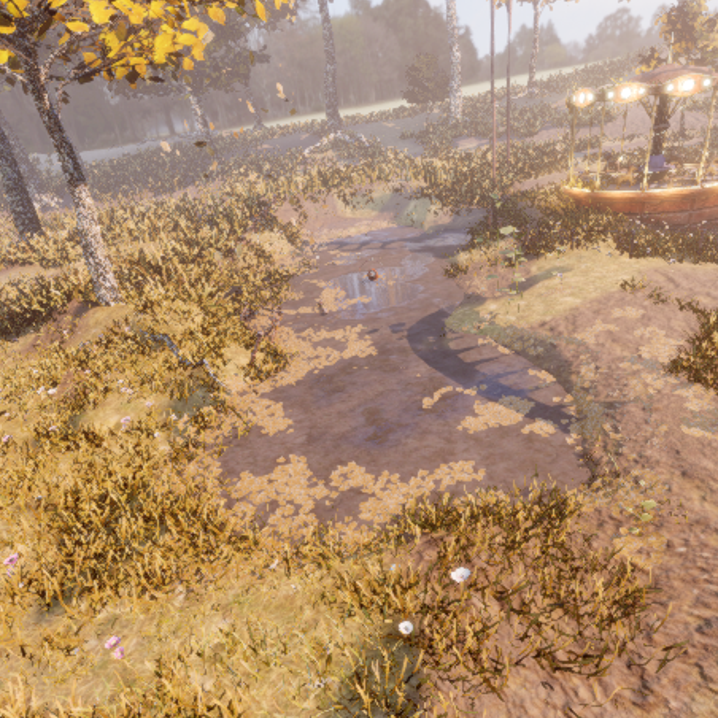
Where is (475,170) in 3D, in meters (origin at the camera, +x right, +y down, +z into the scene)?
(7.17, -11.21, 31.79)

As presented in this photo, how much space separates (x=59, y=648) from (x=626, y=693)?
6.80m

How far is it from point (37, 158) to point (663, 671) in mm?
86480

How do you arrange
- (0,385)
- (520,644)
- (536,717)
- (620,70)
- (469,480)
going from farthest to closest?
1. (620,70)
2. (0,385)
3. (469,480)
4. (520,644)
5. (536,717)

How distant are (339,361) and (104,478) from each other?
6499 mm

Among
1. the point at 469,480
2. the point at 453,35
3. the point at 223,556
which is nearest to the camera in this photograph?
the point at 223,556

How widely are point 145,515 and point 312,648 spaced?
15.0 feet

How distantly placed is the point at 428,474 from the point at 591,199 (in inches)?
722

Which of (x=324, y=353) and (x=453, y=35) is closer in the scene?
(x=324, y=353)

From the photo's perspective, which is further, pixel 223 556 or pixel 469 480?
pixel 469 480

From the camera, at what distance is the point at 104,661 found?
20.0ft

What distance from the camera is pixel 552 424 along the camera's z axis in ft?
32.2

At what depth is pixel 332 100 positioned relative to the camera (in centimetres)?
5783

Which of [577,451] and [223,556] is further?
[577,451]

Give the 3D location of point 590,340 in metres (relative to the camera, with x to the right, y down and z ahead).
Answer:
(5.54, -0.39, 11.97)

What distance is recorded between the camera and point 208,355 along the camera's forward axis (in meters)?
12.9

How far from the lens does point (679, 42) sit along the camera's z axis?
34.0m

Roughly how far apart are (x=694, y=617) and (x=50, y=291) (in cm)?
2018

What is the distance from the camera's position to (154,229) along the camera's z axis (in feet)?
92.4

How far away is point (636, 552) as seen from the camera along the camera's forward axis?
21.5 ft

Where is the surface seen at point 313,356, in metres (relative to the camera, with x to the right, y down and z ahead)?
(-1.25, 0.01, 14.63)

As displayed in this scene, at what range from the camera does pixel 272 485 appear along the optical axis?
30.7 ft

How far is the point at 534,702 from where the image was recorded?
183 inches
